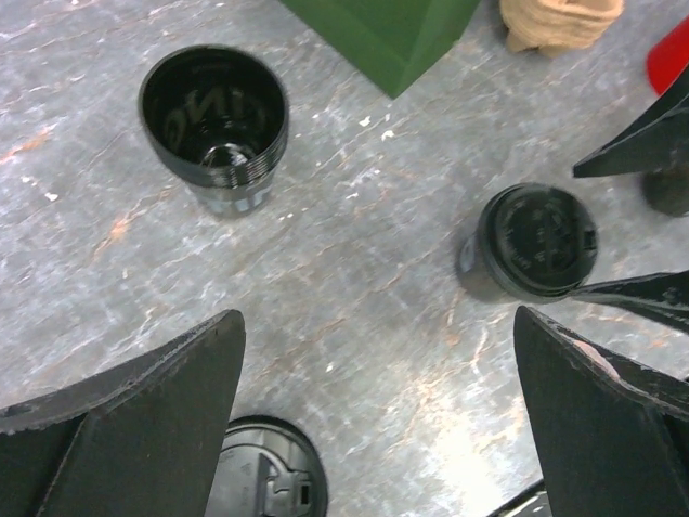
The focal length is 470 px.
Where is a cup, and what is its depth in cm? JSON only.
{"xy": [215, 105], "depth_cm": 34.2}
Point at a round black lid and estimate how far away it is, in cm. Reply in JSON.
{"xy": [269, 479], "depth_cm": 28.7}
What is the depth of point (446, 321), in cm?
40.5
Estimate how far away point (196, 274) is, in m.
0.372
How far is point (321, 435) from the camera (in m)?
0.360
